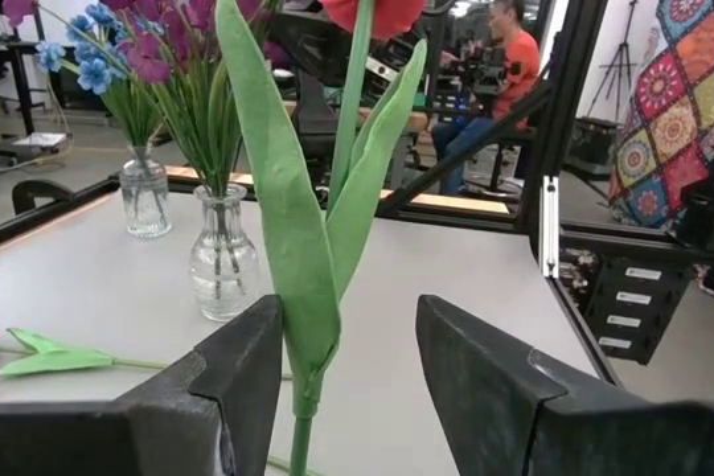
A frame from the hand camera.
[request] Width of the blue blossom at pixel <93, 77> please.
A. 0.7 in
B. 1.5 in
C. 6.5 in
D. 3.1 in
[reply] B
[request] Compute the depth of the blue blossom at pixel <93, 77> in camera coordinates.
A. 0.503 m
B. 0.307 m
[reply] A
